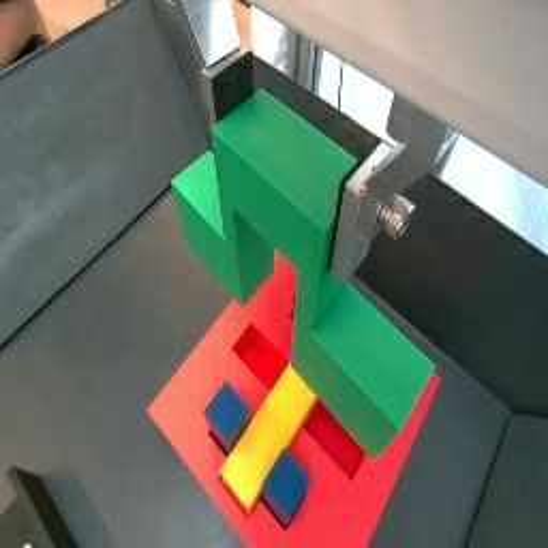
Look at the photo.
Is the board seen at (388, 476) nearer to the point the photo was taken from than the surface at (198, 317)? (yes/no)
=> yes
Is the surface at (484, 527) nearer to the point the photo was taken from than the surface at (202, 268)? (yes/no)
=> yes
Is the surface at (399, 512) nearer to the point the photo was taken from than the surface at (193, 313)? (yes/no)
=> yes
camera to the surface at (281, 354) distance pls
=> 15.0 inches or so.
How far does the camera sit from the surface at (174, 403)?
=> The depth is 14.0 inches.
